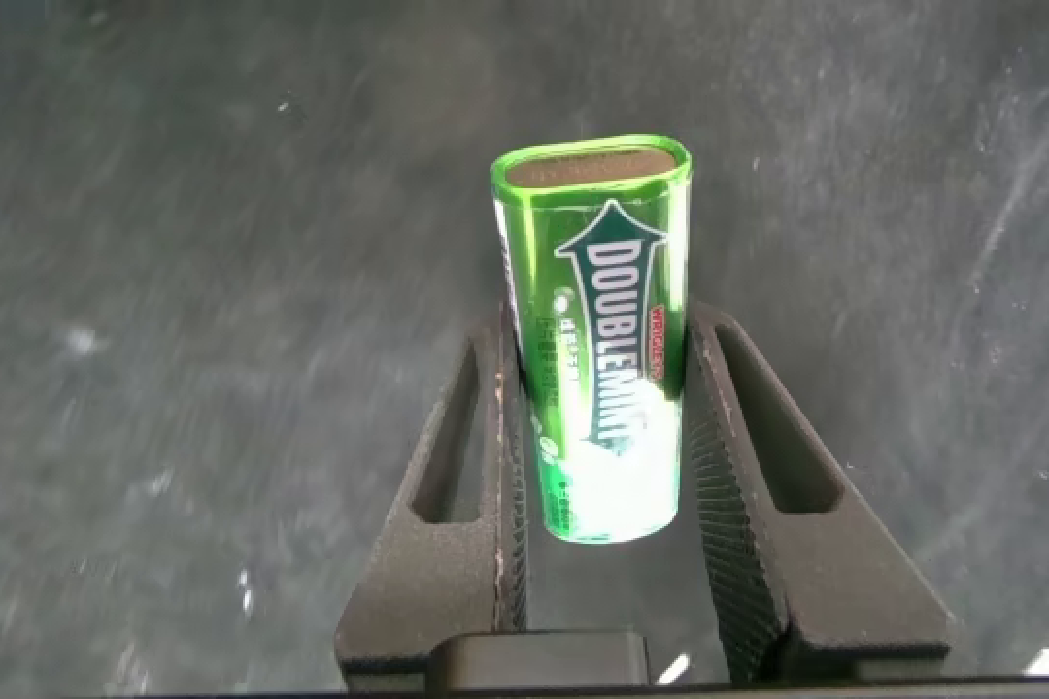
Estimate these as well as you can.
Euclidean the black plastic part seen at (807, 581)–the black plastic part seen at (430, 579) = 4 cm
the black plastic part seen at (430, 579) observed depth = 7 cm
